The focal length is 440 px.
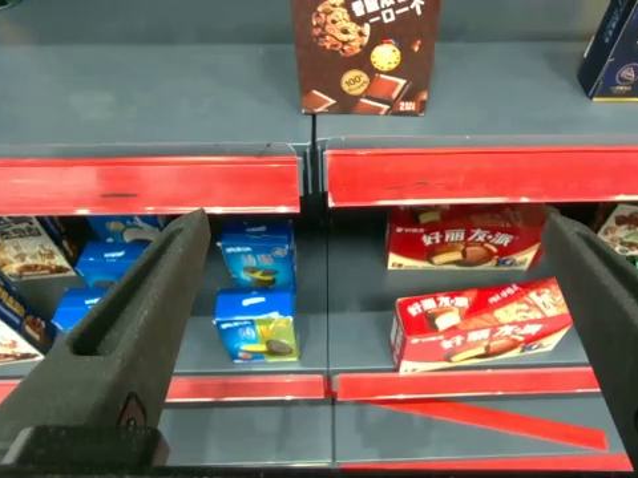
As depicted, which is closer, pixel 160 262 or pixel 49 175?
pixel 160 262

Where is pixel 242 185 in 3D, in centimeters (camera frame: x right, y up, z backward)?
(-5.4, 3.9, -31.5)

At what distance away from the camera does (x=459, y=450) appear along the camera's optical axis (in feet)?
2.727

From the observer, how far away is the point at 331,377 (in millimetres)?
611

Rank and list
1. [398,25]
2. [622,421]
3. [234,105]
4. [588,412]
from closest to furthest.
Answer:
[622,421] → [398,25] → [234,105] → [588,412]

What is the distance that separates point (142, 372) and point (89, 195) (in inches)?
10.69

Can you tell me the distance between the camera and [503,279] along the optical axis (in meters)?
0.673

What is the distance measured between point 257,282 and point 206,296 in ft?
0.295

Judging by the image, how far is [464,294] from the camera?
1.794ft

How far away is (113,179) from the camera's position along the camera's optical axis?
31.3cm

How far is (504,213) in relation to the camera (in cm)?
61.1

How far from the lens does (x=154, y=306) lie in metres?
0.090

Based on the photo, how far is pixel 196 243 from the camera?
11.5cm

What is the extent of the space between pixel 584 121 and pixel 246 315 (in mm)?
393

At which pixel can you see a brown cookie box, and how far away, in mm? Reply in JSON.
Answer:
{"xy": [363, 53], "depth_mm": 285}

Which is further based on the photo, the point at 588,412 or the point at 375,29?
the point at 588,412

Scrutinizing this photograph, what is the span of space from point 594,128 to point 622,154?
0.026 metres

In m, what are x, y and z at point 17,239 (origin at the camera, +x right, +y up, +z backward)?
(-0.423, -0.001, -0.642)
